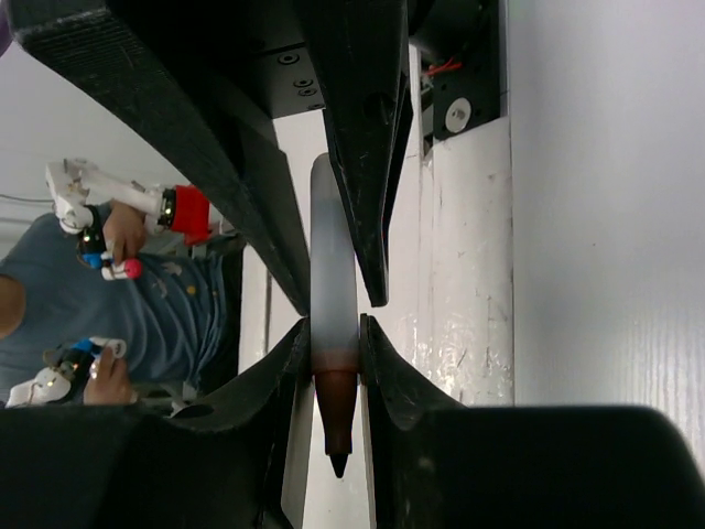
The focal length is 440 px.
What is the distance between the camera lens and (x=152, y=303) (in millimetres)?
979

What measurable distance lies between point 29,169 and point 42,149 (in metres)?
0.073

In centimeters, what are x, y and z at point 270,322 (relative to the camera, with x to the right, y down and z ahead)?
(-14.3, 9.3, 74.3)

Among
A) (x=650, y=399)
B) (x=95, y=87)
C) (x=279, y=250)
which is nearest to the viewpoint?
(x=95, y=87)

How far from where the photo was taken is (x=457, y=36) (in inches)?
14.69

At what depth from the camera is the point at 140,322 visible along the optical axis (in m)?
0.950

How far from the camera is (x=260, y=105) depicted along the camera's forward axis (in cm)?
15.5

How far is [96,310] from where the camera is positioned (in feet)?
2.976

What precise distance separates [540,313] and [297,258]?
0.746 ft

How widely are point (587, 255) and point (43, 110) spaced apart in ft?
4.561

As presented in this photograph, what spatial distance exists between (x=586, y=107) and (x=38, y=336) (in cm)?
98.6

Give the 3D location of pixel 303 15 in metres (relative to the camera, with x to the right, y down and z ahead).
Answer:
(-0.010, -0.050, 0.086)

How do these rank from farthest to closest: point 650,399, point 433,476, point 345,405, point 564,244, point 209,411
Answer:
point 564,244 → point 650,399 → point 345,405 → point 209,411 → point 433,476

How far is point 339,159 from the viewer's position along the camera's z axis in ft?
0.401

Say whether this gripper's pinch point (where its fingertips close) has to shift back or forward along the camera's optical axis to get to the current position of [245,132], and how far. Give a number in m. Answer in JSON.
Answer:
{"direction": "back", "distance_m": 0.020}

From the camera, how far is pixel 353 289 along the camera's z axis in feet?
0.445

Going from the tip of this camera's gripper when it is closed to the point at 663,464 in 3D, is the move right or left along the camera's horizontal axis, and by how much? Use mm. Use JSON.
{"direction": "right", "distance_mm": 28}

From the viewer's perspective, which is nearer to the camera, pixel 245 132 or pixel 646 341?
pixel 245 132

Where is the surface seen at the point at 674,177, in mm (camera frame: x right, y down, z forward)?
(185, -52, 249)

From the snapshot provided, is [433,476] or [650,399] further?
[650,399]

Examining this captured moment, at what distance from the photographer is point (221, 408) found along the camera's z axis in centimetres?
7.3

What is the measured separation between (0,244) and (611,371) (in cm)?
154.3

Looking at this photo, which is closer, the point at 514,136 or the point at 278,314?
the point at 514,136

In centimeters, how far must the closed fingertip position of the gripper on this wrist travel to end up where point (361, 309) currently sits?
35.9

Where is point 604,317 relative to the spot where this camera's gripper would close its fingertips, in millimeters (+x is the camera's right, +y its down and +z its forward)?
(166, 13, 128)

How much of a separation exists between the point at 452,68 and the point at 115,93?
1.195 feet

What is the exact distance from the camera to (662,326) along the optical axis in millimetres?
249
